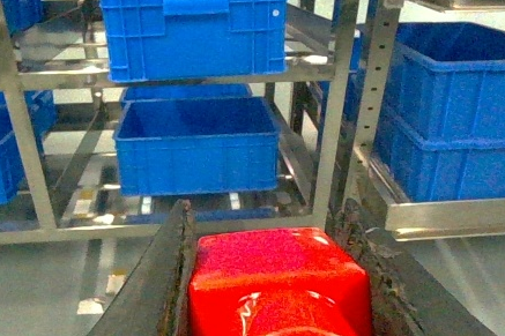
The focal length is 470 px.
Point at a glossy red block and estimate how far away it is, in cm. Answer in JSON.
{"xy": [279, 299], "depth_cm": 7.4}
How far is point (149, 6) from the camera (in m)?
0.75
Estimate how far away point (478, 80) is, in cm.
91.9
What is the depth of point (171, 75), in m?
0.81
